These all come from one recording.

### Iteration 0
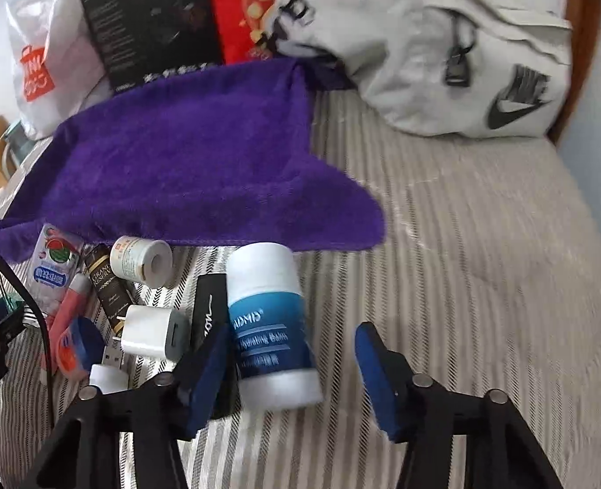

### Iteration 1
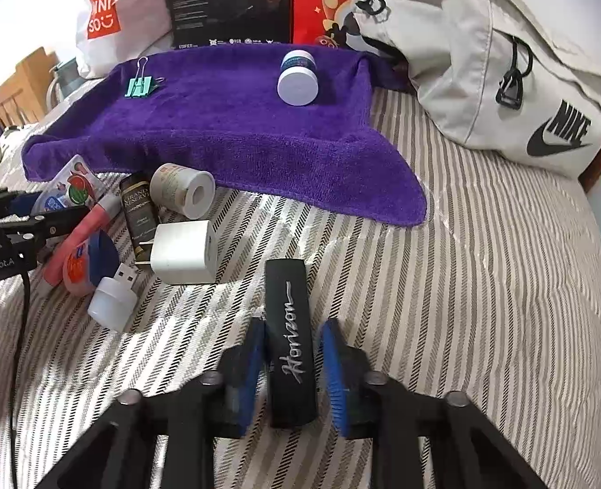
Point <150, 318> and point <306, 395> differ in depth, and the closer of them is point <306, 395>.
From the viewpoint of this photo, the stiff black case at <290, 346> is eleven centimetres away.
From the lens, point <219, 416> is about six centimetres away.
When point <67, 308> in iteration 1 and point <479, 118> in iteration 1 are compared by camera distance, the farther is point <479, 118> in iteration 1.
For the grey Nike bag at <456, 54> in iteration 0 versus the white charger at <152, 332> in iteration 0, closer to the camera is the white charger.
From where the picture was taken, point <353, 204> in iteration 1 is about sixteen centimetres away.
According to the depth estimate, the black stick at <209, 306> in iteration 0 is fourteen centimetres from the camera.
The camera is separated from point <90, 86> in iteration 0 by twenty-nine centimetres.
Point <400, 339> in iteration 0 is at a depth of thirteen centimetres.
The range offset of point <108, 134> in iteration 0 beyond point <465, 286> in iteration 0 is eleven centimetres.
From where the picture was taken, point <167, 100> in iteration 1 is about twenty-four centimetres away.
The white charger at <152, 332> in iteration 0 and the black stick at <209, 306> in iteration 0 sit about three centimetres from each other.
